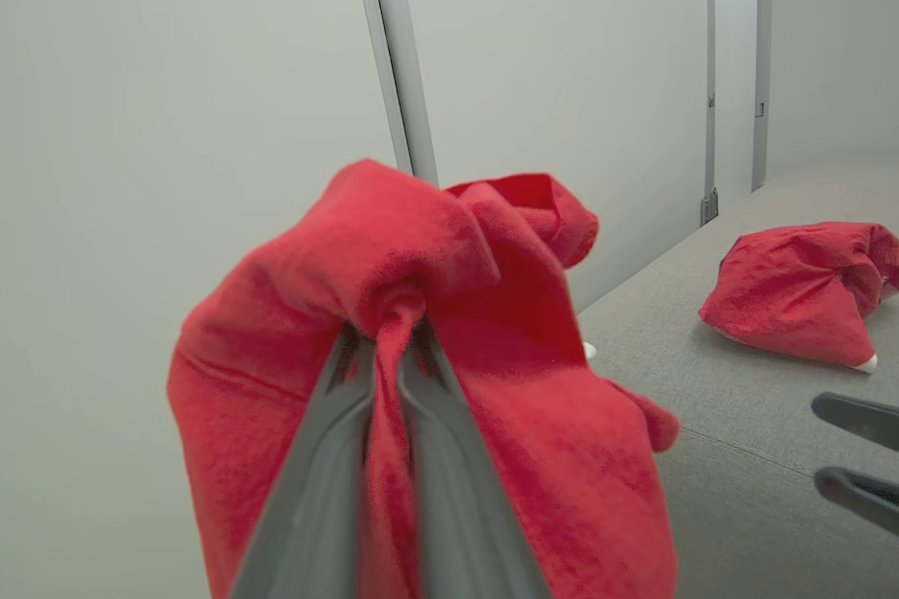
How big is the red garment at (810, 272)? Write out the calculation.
Physical span ≈ 12.3 cm
Edges: (792, 355), (821, 223)
Apparent span = √((821 - 792)² + (355 - 223)²) = 135 px
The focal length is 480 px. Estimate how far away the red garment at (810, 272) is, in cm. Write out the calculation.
Distance from the camera = focal length · physical span / apparent span = 480 · 12.3 / 135 = 43.7 cm
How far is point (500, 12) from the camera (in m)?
0.780
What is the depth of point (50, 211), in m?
0.449
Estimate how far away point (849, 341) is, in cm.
39.3
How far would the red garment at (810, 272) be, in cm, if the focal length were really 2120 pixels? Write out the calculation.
Distance from the camera = focal length · physical span / apparent span = 2120 · 12.3 / 135 = 193.2 cm
